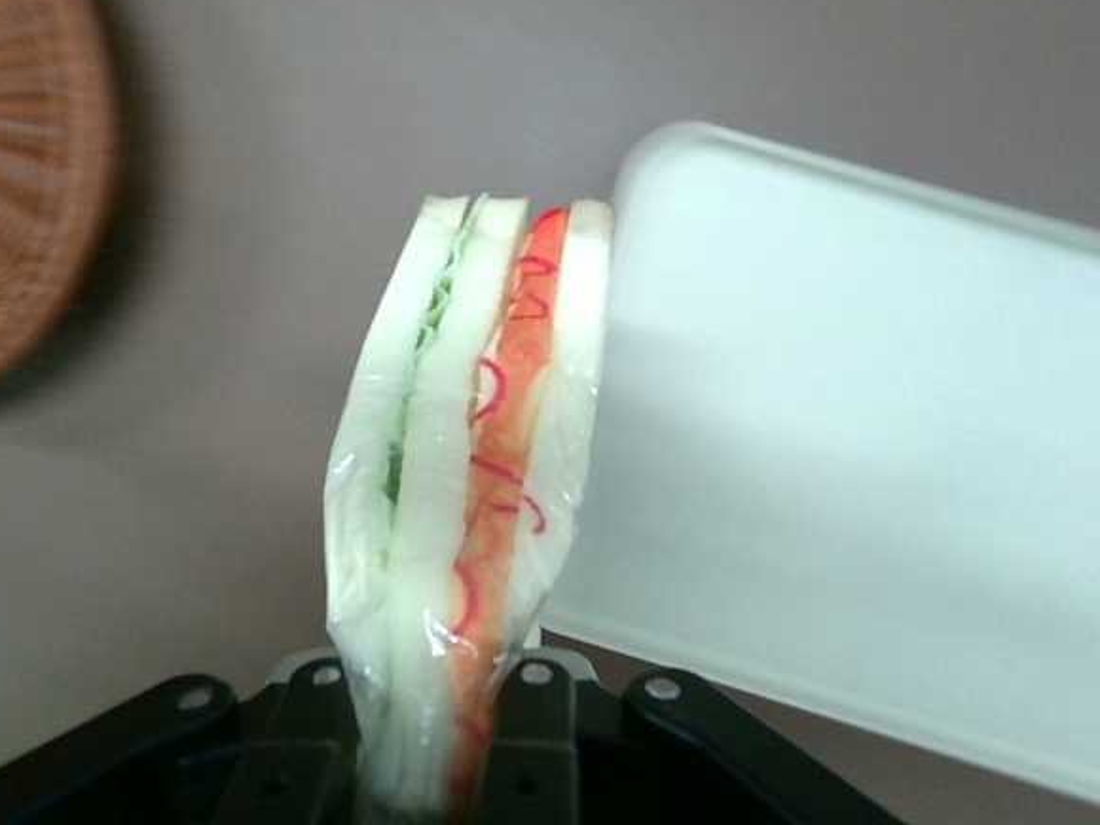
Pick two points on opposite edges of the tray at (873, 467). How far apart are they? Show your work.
True size ≈ 26.8 cm
Edge pixels: (799, 705), (941, 190)
Size in pixels = √((941 - 799)² + (705 - 190)²) = 534 px
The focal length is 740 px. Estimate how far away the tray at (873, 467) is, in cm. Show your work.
Depth = focal length × true size / size in pixels = 740 × 26.8 / 534 = 37.1 cm
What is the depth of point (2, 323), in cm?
34.3
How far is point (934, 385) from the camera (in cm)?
35.3
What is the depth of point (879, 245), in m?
0.34
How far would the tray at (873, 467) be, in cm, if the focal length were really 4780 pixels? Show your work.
Depth = focal length × true size / size in pixels = 4780 × 26.8 / 534 = 239.9 cm
